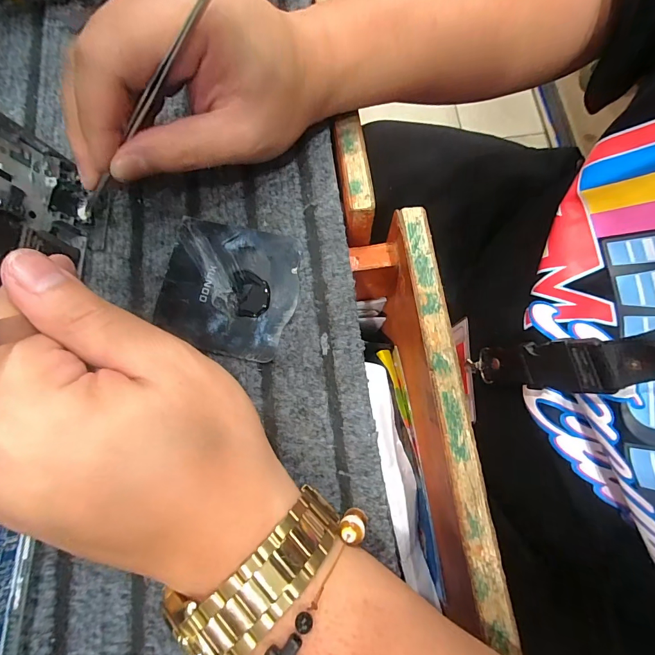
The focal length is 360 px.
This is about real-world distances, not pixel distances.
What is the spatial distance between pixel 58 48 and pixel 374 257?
271mm

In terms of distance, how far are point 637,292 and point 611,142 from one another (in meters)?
0.09

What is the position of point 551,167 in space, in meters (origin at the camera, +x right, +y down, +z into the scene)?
(0.235, -0.168, 0.379)

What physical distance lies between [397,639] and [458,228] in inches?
14.14

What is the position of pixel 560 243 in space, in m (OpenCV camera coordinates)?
(0.159, -0.057, 0.247)

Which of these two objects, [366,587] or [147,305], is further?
[147,305]

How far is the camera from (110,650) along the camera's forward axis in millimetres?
169

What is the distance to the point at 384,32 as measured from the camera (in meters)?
0.21

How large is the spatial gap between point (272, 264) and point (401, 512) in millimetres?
181

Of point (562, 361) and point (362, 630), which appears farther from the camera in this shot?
point (562, 361)

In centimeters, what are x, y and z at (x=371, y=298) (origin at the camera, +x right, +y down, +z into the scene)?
(3.7, -2.4, 30.2)

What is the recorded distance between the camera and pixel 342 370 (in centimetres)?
20.1

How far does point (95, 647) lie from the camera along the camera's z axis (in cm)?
16.9

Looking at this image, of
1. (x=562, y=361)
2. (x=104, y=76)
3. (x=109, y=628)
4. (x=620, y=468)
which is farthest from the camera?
(x=562, y=361)

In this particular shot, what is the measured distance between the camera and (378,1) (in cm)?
20.7

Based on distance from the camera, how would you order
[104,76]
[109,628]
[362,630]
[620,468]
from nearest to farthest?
[362,630] → [104,76] → [109,628] → [620,468]

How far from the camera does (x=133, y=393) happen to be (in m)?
0.12

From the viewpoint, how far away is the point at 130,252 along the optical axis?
8.61 inches

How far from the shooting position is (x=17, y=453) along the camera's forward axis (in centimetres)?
10.2

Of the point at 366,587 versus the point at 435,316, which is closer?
the point at 366,587

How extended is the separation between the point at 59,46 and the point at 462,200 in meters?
0.37

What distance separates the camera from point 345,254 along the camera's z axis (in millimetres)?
218

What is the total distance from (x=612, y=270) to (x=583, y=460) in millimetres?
122
